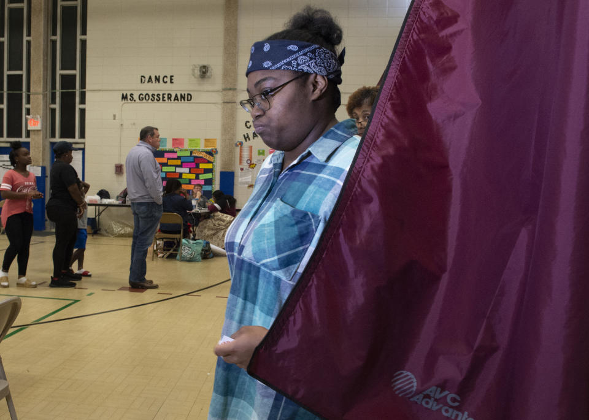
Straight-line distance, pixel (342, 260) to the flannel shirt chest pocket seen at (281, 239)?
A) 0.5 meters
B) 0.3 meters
B)
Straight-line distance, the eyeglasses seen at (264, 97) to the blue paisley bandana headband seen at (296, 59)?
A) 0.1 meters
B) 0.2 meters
A)
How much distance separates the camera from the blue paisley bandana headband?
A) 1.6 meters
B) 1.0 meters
A)
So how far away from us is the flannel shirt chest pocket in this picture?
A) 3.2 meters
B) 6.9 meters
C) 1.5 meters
C)
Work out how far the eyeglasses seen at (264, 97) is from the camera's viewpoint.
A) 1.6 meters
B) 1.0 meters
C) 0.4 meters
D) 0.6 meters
A)
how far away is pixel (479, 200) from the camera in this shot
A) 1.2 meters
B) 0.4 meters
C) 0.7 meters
A)
